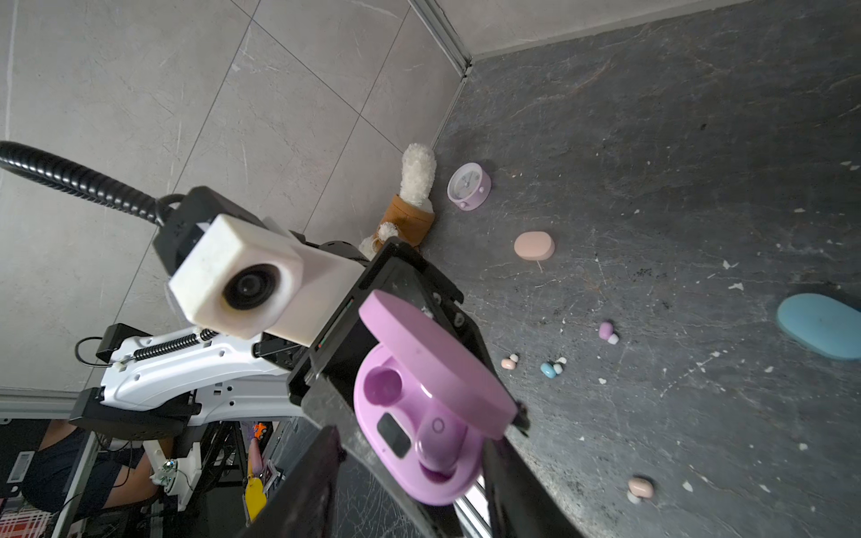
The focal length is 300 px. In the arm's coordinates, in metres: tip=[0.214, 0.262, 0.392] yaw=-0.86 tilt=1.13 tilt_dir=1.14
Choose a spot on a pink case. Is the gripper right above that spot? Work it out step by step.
Pink case: at (423, 379)
Where the gripper would land: (426, 442)
Error right in the picture ~ 0.017 m
Error up in the picture ~ 0.013 m
Picture right, in the arm's axes = (cos(yaw), sin(yaw)) = (cos(-0.86), sin(-0.86)) = (0.652, -0.758)
Picture up, in the arm's axes = (-sin(yaw), cos(yaw)) = (0.758, 0.652)
Move = error right * picture right + error up * picture up = 0.017 * (0.652, -0.758) + 0.013 * (0.758, 0.652) = (0.021, -0.004) m
Goal = tip + move = (0.214, 0.262) + (0.021, -0.004) = (0.235, 0.258) m
Distance to move = sqrt(0.021**2 + (-0.004)**2) = 0.021 m
Lined up (within 0.02 m)? 0.021 >= 0.02, so no
